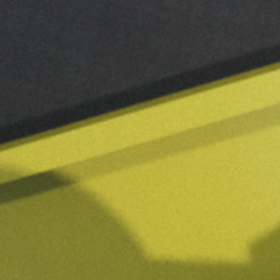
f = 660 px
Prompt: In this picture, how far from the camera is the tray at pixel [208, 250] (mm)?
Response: 128 mm

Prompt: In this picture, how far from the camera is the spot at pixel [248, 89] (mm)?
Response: 114 mm

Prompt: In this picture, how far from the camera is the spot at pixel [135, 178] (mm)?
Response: 127 mm

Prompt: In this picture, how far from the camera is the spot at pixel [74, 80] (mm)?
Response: 128 mm

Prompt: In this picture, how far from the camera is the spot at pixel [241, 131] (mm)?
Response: 123 mm

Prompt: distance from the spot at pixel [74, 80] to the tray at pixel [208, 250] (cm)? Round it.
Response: 4 cm

